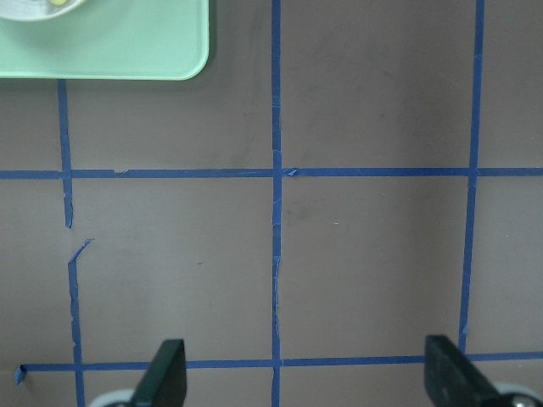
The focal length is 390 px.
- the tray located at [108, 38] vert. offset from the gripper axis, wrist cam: up 0.214 m
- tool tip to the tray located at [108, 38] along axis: 0.301 m
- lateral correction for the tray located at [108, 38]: left
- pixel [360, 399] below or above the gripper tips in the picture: below
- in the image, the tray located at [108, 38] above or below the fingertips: above
